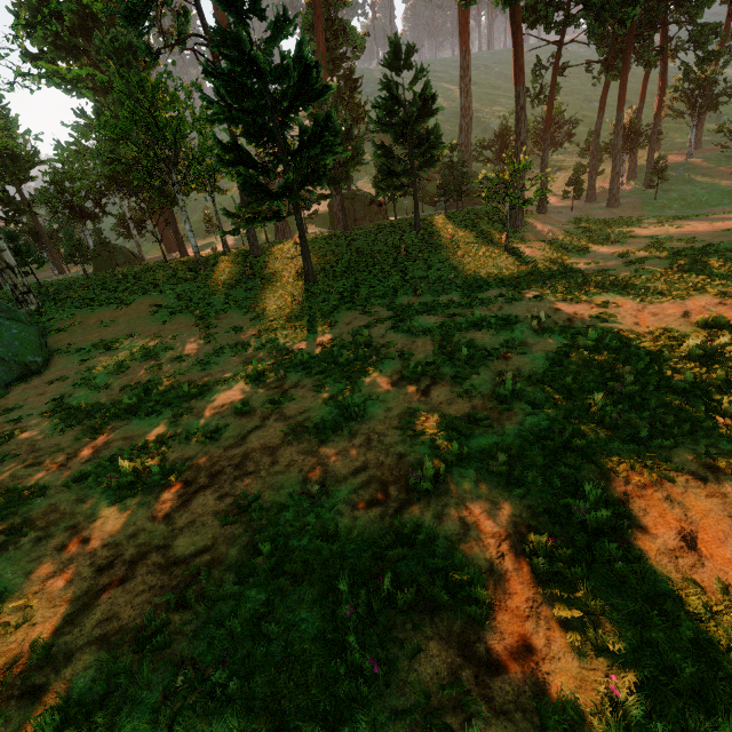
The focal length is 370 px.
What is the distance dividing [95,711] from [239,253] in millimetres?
25349

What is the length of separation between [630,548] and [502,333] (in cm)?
847

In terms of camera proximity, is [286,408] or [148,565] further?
[286,408]

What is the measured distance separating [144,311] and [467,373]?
1721 cm

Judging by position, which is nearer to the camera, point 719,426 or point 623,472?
point 623,472

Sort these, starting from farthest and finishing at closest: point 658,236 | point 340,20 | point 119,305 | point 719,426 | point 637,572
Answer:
point 340,20, point 658,236, point 119,305, point 719,426, point 637,572

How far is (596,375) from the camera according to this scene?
30.1 ft

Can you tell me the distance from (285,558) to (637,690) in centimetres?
445

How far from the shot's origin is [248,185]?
51.6ft

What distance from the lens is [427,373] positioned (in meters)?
10.3

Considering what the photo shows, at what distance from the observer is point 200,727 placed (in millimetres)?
3891

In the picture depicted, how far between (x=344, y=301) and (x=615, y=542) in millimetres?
15631

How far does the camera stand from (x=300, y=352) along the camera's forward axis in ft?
41.8

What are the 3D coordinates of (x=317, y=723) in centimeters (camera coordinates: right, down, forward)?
(-50, 367, 376)

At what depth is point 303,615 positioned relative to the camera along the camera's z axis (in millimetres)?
4879

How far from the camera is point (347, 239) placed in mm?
27328

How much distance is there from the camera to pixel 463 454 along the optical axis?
23.8 feet

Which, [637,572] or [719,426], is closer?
[637,572]

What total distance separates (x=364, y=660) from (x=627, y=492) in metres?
4.67

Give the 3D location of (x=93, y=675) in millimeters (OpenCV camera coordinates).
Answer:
(-3403, 3860, 4566)

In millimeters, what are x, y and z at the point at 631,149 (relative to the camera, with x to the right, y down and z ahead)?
(28518, -23243, 39250)

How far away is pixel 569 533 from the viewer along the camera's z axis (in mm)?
5312

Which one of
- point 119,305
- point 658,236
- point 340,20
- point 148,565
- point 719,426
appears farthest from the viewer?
point 340,20
